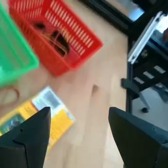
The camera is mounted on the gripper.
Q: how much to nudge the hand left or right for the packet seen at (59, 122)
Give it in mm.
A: Something like 20 millimeters left.
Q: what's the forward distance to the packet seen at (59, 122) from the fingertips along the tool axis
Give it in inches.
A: That'd be 3.8 inches.
